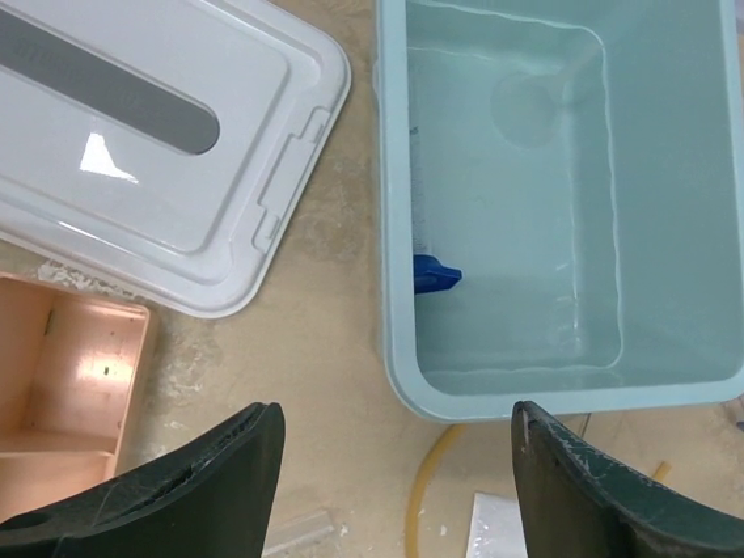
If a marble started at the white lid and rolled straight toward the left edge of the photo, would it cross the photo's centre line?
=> No
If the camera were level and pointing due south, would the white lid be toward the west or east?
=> East
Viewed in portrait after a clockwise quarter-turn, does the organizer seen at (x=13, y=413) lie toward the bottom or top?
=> Top
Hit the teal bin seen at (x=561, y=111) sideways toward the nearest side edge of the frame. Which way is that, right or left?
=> Right
